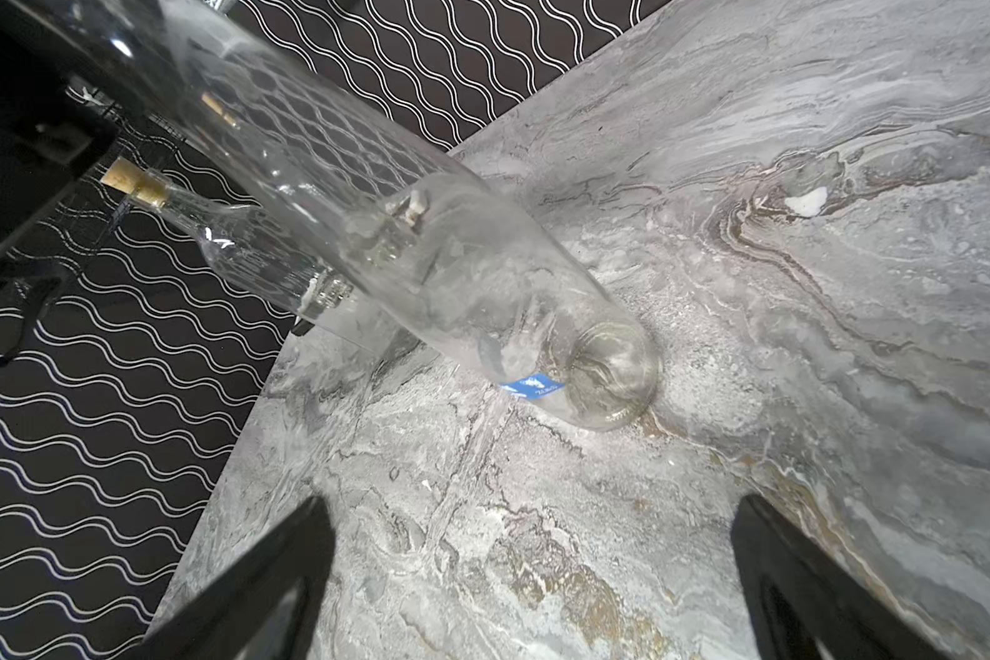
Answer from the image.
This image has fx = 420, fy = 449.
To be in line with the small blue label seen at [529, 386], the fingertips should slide 0.5 centimetres to the left.
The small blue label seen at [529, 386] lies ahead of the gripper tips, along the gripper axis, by 9.7 centimetres.
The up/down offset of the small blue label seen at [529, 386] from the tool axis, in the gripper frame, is 4.3 centimetres down.
